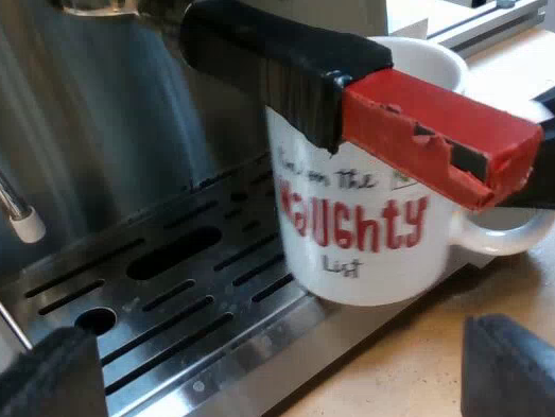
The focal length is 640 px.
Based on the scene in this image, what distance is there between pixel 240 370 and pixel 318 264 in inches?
2.26

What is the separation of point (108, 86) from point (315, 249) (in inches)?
5.22

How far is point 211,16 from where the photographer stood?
0.666ft

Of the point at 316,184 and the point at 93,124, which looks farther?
the point at 93,124

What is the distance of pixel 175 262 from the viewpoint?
339mm

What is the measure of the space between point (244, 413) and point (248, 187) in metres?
0.14

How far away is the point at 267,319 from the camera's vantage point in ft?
0.96

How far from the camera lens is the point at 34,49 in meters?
0.28

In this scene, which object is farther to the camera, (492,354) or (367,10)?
(367,10)

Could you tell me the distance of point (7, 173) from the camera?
0.982 ft

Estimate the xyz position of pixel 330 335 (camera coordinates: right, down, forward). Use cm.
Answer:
(2.5, 6.1, 30.8)

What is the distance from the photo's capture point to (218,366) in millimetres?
273

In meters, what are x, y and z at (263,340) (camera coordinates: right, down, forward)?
(-0.006, 0.059, 0.285)

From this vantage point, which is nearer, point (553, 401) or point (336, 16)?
point (553, 401)

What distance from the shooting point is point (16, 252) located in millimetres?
320

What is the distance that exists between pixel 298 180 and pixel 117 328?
110 millimetres

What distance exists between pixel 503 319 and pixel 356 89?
74 mm

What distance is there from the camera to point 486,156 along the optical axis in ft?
0.46

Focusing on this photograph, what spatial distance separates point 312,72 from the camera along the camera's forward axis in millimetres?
170

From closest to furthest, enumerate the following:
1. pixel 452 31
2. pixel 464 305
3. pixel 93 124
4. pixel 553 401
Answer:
1. pixel 553 401
2. pixel 93 124
3. pixel 464 305
4. pixel 452 31

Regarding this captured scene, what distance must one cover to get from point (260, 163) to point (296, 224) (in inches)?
5.14

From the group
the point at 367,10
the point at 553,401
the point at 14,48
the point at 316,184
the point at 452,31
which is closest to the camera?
the point at 553,401

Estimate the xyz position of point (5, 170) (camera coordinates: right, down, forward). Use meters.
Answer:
(-0.125, -0.018, 0.298)
